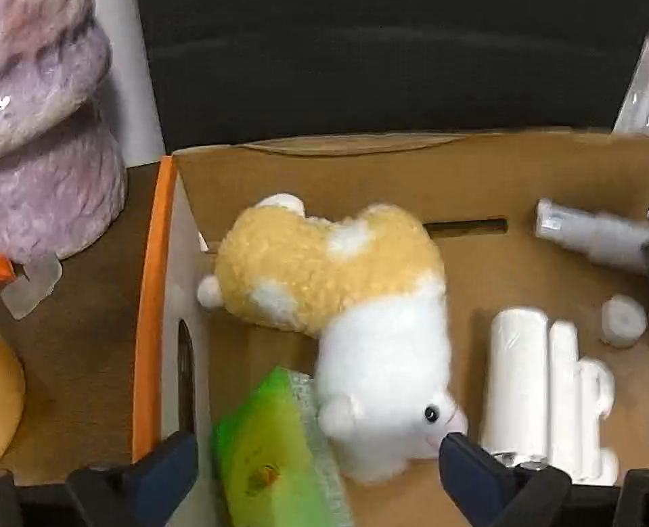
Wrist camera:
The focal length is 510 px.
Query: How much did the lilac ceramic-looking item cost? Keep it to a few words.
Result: Can't tell from the photo.
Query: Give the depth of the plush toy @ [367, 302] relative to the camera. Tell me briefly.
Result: The plush toy @ [367, 302] sits about 7.7 inches away.
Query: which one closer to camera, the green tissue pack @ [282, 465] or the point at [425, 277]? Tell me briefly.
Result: The green tissue pack @ [282, 465] is nearer.
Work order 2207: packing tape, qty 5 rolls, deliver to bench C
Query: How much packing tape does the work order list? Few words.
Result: 5 rolls
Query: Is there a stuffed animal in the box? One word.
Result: Yes
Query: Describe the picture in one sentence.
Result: A robot gripper is over an open cardboard box holding a tan and white plush animal, a green packet and some white plastic items, with a glossy lilac object outside the box at left.
